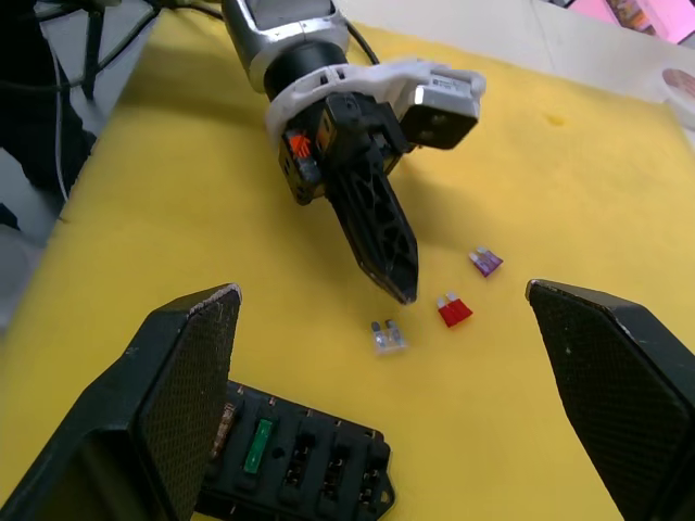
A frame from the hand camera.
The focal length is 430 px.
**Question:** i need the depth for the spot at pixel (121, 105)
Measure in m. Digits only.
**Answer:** 0.265

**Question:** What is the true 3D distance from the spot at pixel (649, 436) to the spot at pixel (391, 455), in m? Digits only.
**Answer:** 0.160

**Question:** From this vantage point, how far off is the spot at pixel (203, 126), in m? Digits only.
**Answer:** 0.275

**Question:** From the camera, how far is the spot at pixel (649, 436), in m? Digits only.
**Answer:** 0.064

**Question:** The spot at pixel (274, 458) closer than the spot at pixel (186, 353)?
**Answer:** no

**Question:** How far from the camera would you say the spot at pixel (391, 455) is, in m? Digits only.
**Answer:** 0.206

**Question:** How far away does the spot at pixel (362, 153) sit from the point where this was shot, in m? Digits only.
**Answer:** 0.200

